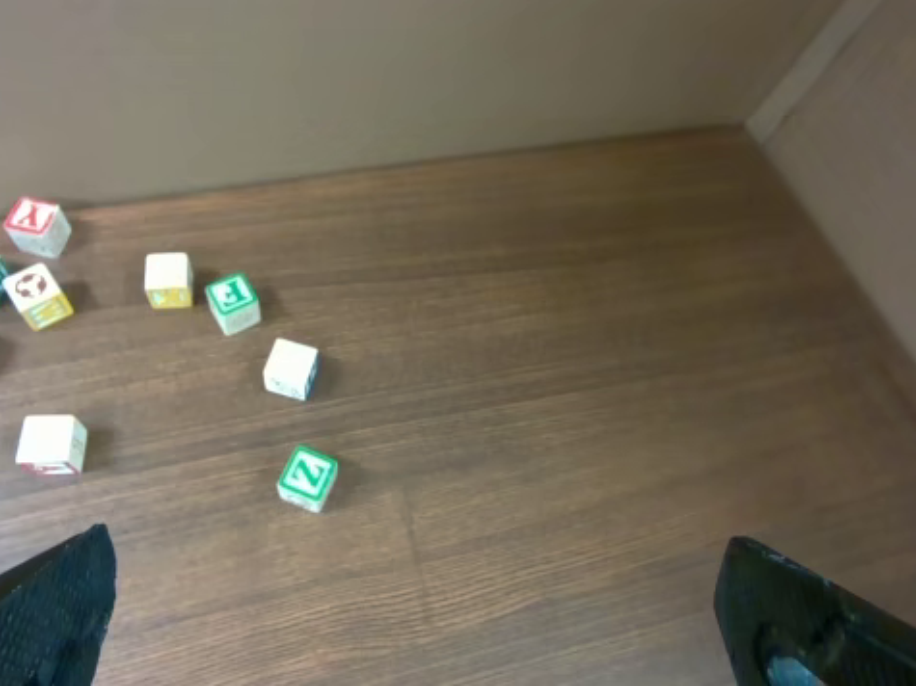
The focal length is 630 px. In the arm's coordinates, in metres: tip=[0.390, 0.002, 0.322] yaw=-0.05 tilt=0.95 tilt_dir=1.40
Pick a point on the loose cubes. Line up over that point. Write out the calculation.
Loose cubes: at (305, 476)
Spot straight below the gripper: (329, 659)
Gap right in the image ≈ -0.024 m
Gap up in the image ≈ 0.105 m
Image right, in the arm's axes = (cos(yaw), sin(yaw)) = (cos(-0.05), sin(-0.05)) = (0.999, -0.050)
Image up, in the arm's axes = (-sin(yaw), cos(yaw)) = (0.050, 0.999)
Move = gap right × image right + gap up × image up = -0.024 × (0.999, -0.050) + 0.105 × (0.050, 0.999) = (-0.019, 0.106) m
Target = tip + move = (0.390, 0.002) + (-0.019, 0.106) = (0.371, 0.108) m
Length of the move = √((-0.019)² + 0.106²) = 0.108 m
Lined up to begin with (within 0.02 m)? 0.108 ≥ 0.02, so no
